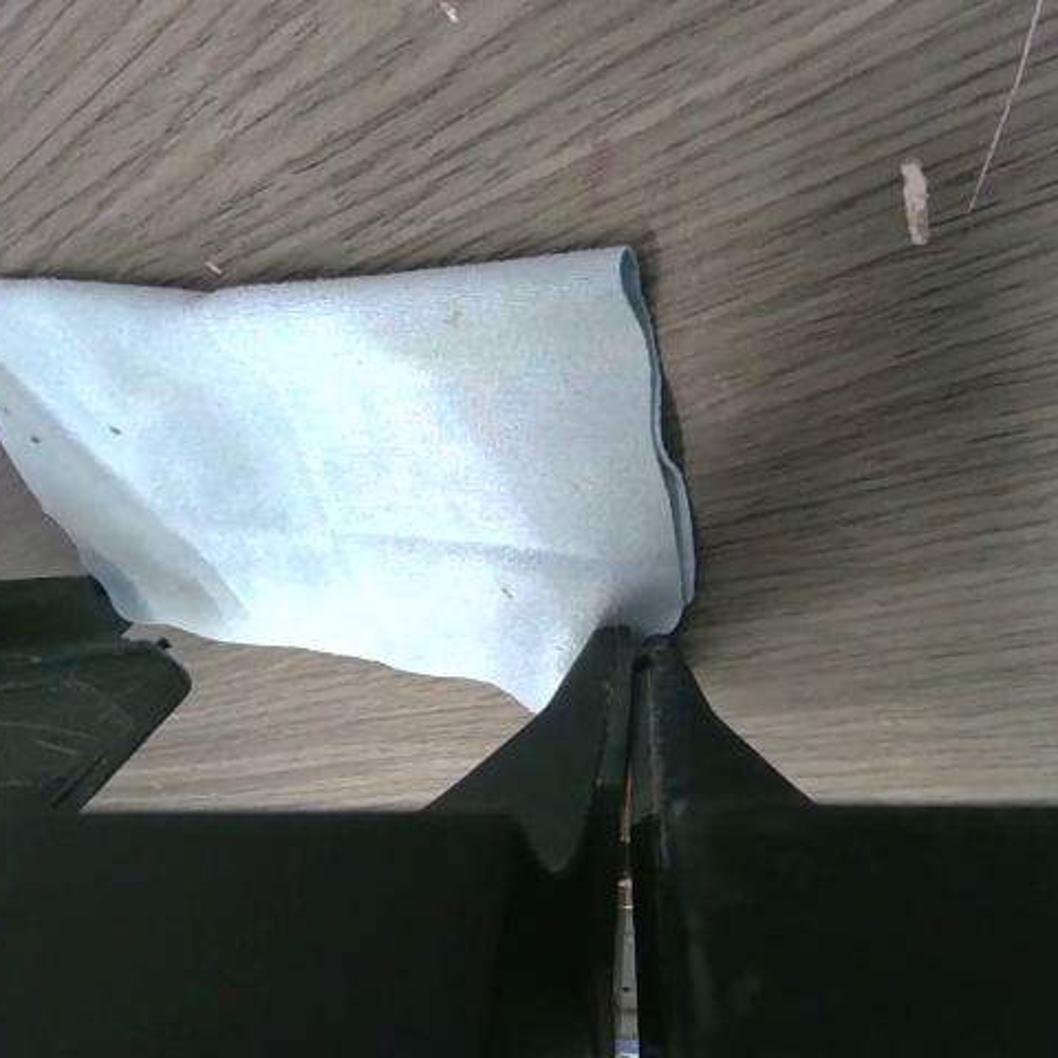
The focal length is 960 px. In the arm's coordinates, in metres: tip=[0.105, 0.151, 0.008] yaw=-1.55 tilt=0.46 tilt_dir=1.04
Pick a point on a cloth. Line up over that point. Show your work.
Cloth: pixel (344, 463)
Going straight down, the gripper lands at: (633, 648)
Error right in the image ≈ -0.046 m
Error up in the image ≈ 0.026 m
Image right, in the arm's axes = (cos(yaw), sin(yaw)) = (cos(-1.55), sin(-1.55)) = (0.021, -1.000)
Image up, in the arm's axes = (-sin(yaw), cos(yaw)) = (1.000, 0.021)
Move = error right · image right + error up · image up = -0.046 · (0.021, -1.000) + 0.026 · (1.000, 0.021) = (0.025, 0.047) m
Goal = tip + move = (0.105, 0.151) + (0.025, 0.047) = (0.130, 0.198) m
Distance to move = √(0.025² + 0.047²) = 0.053 m
Lined up before moving (within 0.02 m)? 0.053 ≥ 0.02, so no
